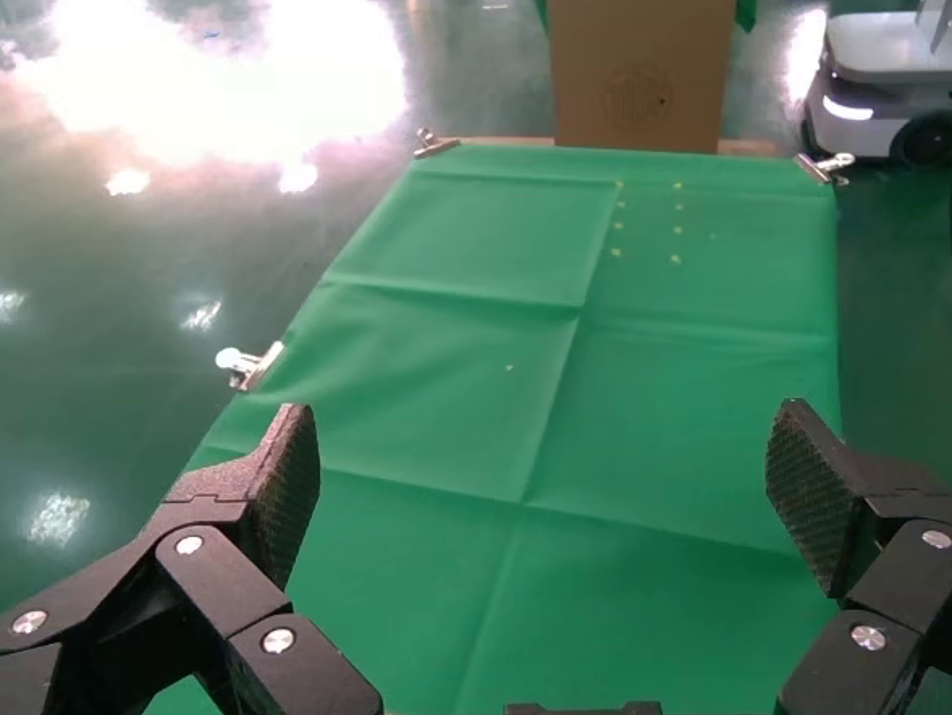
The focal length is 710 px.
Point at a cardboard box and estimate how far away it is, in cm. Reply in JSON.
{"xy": [639, 42], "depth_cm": 152.0}
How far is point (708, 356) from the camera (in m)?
0.740
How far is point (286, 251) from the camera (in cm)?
187.7
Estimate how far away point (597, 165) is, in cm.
100.2
